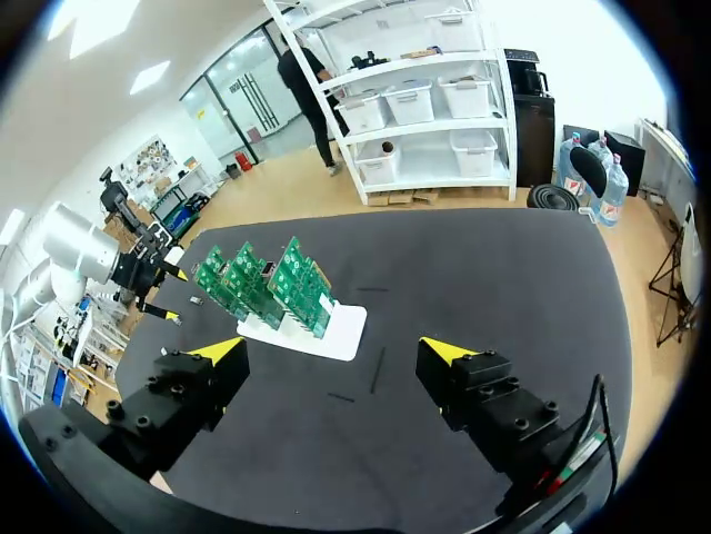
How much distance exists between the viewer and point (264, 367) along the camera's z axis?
0.313 m

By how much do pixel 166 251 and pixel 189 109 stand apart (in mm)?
3569

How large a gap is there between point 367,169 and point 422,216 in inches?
51.04

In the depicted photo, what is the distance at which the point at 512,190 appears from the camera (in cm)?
121.1

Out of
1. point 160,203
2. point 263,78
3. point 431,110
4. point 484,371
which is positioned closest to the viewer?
point 484,371

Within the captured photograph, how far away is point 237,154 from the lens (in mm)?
3960

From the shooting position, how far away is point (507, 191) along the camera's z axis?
1322 mm

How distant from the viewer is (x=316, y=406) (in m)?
0.248

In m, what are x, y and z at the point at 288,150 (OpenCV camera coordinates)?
(-0.907, -1.888, 3.728)

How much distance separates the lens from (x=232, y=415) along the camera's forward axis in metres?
0.268

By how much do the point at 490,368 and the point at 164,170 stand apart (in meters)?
4.780

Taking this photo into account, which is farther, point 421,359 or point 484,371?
point 421,359

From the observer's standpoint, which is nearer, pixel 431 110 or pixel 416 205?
pixel 431 110

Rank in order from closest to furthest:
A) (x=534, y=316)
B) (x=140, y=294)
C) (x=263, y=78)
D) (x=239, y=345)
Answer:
(x=239, y=345) < (x=534, y=316) < (x=140, y=294) < (x=263, y=78)

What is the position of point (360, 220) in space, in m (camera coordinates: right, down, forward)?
(0.040, -0.075, 0.462)

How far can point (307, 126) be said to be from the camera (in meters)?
3.247

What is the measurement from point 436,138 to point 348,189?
91.4 centimetres

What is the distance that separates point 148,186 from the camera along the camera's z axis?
2869 mm

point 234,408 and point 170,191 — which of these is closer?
point 234,408

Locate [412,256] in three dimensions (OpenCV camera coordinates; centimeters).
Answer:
(11.3, -0.4, 35.4)

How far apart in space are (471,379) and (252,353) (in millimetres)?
352

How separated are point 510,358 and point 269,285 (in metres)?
0.272

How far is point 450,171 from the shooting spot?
1413mm
